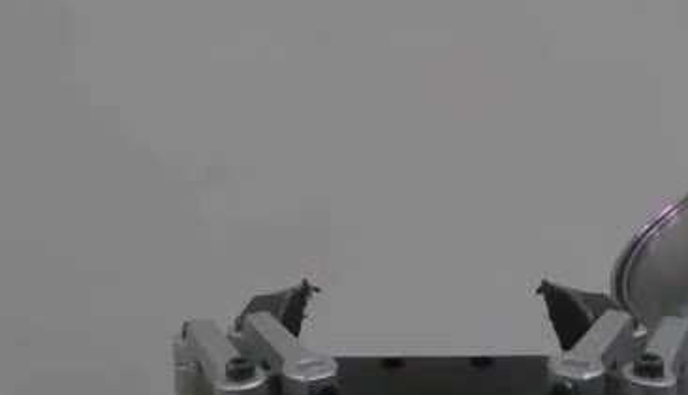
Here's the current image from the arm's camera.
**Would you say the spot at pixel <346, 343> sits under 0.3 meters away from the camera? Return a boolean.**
False

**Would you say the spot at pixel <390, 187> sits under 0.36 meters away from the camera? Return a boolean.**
False

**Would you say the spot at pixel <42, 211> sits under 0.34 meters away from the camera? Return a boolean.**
False

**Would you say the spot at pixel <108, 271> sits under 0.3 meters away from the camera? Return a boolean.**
False

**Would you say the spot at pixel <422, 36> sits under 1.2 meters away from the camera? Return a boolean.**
True

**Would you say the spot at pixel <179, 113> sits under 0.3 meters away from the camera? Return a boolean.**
False

